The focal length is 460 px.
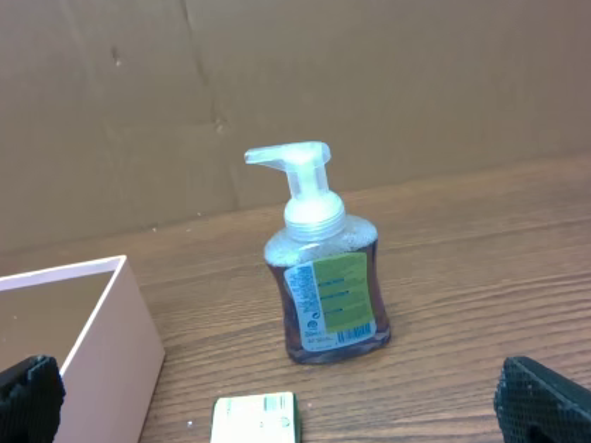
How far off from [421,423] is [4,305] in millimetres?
331

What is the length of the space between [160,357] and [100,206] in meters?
0.324

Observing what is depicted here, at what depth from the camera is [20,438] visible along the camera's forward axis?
0.266 feet

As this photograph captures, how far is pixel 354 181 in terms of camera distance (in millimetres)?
618

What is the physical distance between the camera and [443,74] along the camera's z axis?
1.827 ft

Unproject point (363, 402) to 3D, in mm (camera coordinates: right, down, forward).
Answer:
(46, 125, 320)

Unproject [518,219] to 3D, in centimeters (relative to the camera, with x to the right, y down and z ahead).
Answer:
(23.4, -0.2, 49.2)

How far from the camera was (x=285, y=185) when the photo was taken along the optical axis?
619mm

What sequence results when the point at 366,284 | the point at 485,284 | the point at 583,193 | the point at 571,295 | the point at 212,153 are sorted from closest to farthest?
the point at 366,284
the point at 571,295
the point at 485,284
the point at 583,193
the point at 212,153

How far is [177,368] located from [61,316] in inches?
4.14

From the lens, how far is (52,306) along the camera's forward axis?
0.365 meters

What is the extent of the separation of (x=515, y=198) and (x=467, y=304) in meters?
0.203

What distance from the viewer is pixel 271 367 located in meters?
0.365

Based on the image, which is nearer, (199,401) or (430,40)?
(199,401)

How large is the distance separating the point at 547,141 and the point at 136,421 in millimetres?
571

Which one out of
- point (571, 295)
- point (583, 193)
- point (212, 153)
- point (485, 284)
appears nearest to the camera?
point (571, 295)

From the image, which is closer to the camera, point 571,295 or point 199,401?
point 199,401

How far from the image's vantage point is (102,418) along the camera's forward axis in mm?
273

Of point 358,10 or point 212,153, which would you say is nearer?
point 358,10

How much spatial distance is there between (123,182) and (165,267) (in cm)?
15.3

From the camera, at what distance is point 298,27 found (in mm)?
529

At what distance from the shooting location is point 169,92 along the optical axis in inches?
22.08

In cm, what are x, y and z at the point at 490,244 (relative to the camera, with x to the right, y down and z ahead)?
(19.2, 2.3, 46.1)
